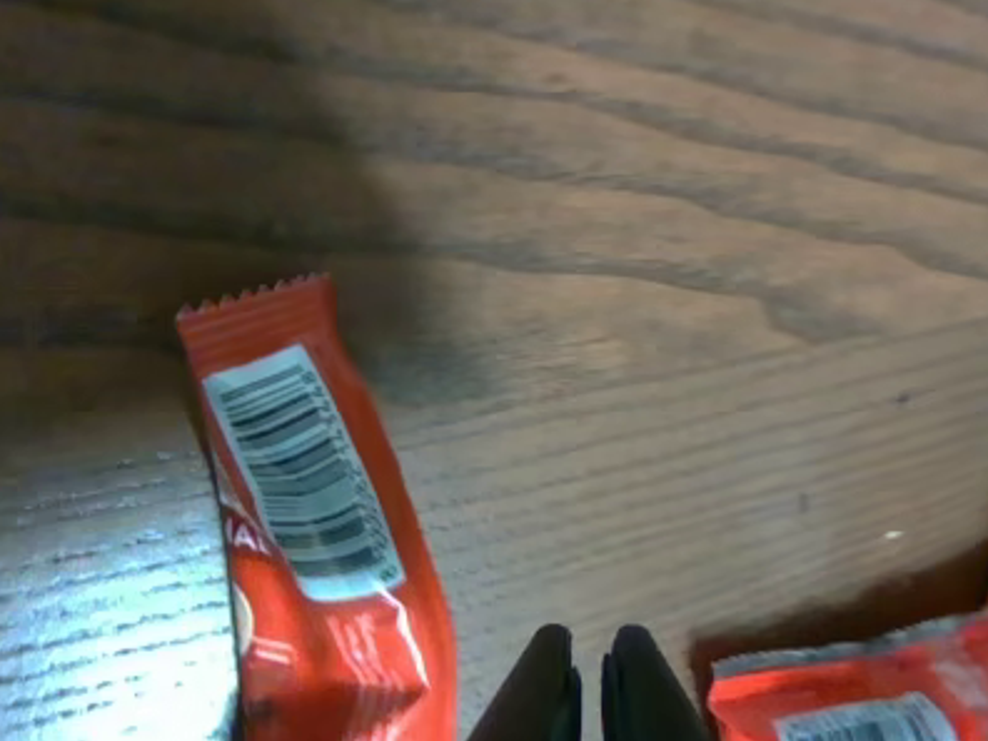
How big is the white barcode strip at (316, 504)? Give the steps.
True span ≈ 3.4 cm
Edge pixels: (254, 362), (357, 595)
Span in pixels = √((357 − 254)² + (595 − 362)²) = 255 px
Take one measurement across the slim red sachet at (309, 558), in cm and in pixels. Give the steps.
True span ≈ 2.7 cm
Edge pixels: (229, 570), (422, 543)
Span in pixels = √((422 − 229)² + (570 − 543)²) = 195 px
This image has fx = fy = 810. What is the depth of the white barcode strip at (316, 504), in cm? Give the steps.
Depth = focal length × true span ÷ span in pixels = 810 × 3.4 ÷ 255 = 10.8 cm
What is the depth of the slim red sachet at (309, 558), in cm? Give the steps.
Depth = focal length × true span ÷ span in pixels = 810 × 2.7 ÷ 195 = 11.2 cm
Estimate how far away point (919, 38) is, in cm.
17.3
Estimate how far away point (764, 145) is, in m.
0.154
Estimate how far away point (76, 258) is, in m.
0.098
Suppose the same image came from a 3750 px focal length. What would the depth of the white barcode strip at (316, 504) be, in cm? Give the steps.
Depth = focal length × true span ÷ span in pixels = 3750 × 3.4 ÷ 255 = 50.0 cm
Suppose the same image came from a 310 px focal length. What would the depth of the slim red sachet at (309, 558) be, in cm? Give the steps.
Depth = focal length × true span ÷ span in pixels = 310 × 2.7 ÷ 195 = 4.3 cm
